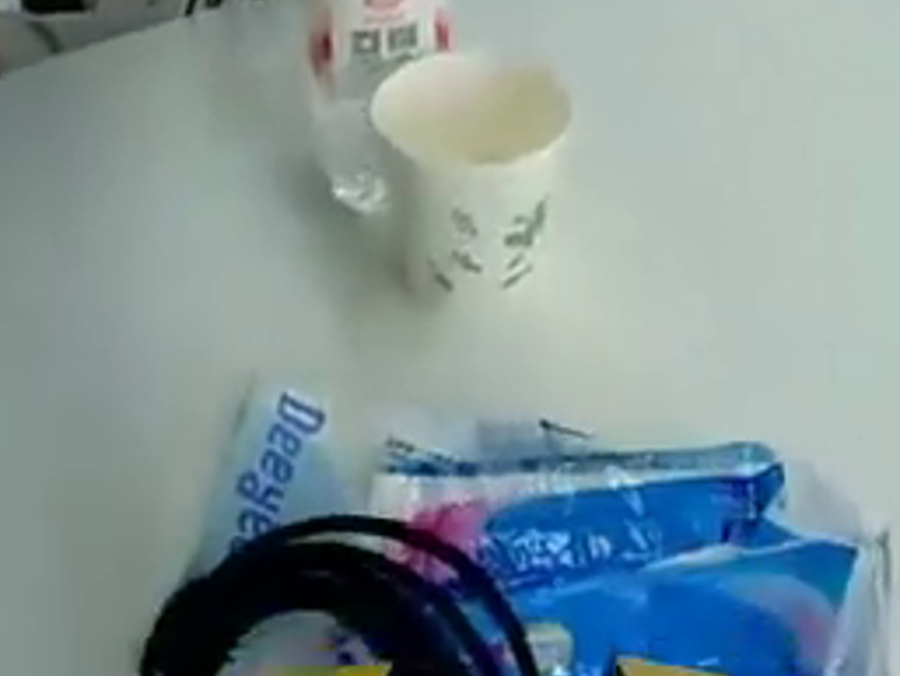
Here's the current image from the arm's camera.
**Question:** Guess how far the paper cup at [474, 127] is from the lens. Tell me briefly.
**Answer:** Looking through the camera, the paper cup at [474, 127] is about 27.2 centimetres away.

**Question:** Looking at the paper cup at [474, 127], how wide is it? Tell me briefly.
**Answer:** The true width of the paper cup at [474, 127] is 5.3 centimetres.

**Question:** Estimate the physical length of the paper cup at [474, 127] from the picture. Tell me briefly.
**Answer:** The true length of the paper cup at [474, 127], not its pixel size, is 9.0 centimetres.

